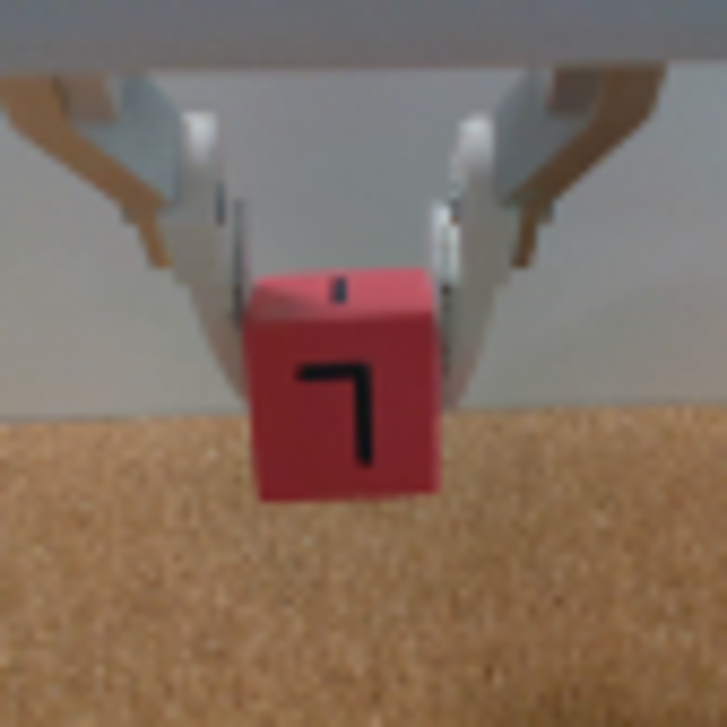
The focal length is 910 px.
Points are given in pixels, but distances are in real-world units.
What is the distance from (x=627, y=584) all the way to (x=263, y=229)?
7.59 inches

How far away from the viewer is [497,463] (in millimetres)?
373

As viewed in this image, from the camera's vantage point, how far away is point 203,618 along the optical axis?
12.21 inches

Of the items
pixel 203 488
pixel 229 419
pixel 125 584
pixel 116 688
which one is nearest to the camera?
pixel 116 688

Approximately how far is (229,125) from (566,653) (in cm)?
22.5

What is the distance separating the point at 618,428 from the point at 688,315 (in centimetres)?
5.5

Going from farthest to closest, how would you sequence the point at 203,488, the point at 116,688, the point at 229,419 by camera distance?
the point at 229,419 → the point at 203,488 → the point at 116,688

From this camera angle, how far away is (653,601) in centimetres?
30.5

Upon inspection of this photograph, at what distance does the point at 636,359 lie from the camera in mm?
394

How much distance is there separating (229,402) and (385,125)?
143 mm

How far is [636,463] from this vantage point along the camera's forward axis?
0.368 metres

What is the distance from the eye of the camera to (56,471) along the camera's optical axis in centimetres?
38.4

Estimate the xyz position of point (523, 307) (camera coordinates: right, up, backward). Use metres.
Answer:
(0.064, 0.024, -0.383)

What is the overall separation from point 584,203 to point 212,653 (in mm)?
218

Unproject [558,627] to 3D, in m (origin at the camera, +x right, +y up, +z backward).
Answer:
(0.061, -0.086, -0.298)

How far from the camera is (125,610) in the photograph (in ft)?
1.037

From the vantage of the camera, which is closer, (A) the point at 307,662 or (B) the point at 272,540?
(A) the point at 307,662

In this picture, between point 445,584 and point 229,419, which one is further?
point 229,419

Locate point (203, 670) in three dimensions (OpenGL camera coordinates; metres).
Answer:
(-0.054, -0.098, -0.292)

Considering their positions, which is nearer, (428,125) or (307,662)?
(307,662)

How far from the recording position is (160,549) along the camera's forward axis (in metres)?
0.341

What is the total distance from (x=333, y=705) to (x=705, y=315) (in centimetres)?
22.2

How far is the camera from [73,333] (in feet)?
1.294
